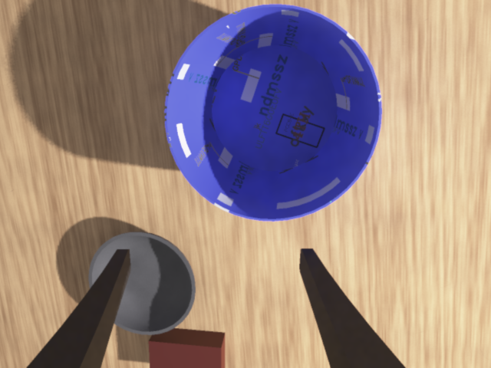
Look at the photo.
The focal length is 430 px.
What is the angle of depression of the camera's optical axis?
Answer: 76°
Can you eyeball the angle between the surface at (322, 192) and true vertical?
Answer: 3°
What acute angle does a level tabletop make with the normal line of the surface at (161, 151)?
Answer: 90°
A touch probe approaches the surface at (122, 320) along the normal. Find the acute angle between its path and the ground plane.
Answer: 21°
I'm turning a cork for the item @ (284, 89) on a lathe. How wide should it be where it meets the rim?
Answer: 4.8in
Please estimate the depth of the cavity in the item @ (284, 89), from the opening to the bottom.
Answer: 3.2in
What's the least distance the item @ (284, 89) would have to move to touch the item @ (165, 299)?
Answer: 2.9in
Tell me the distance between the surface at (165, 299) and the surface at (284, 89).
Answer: 8.1in
